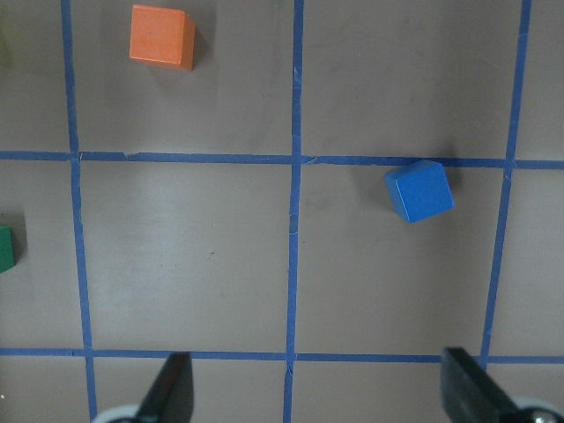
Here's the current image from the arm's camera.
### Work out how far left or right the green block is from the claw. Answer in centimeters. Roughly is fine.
left by 33cm

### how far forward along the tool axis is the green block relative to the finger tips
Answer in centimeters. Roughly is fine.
30cm

